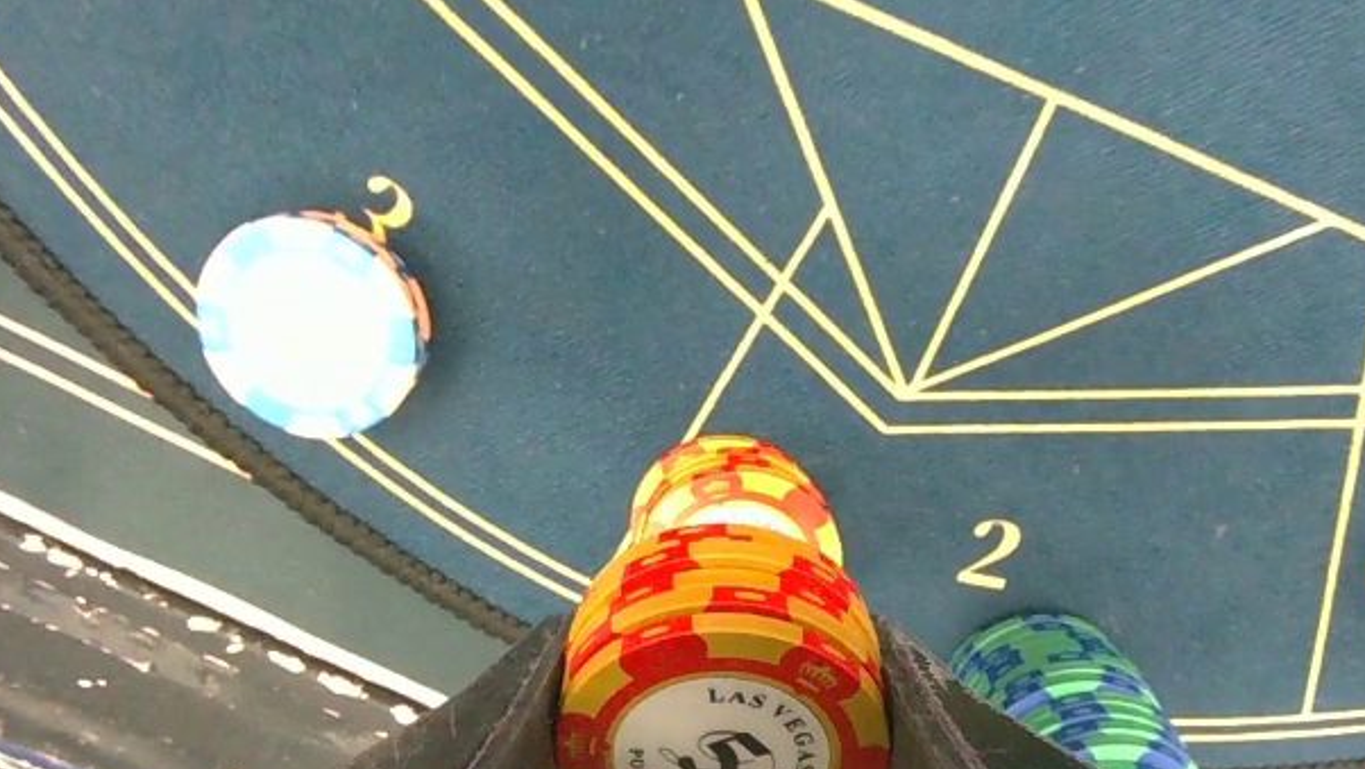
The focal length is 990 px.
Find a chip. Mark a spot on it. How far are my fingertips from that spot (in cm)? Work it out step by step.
Where the fingertips would meet: at (722, 694), depth ≈ 14.8 cm
Chip: at (311, 311), depth ≈ 17.6 cm
Ahead = object depth − fingertip depth = 17.6 − 14.8 = 2.8 cm
Right of the fingertips ≈ -7.4 cm
Down from the fingertips ≈ -6.3 cm
Total distance = √(ahead² + right² + down²) = √(2.8² + (-7.4)² + (-6.3)²) = 10.1 cm
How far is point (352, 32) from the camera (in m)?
0.171
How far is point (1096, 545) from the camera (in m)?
0.213
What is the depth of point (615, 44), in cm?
17.2
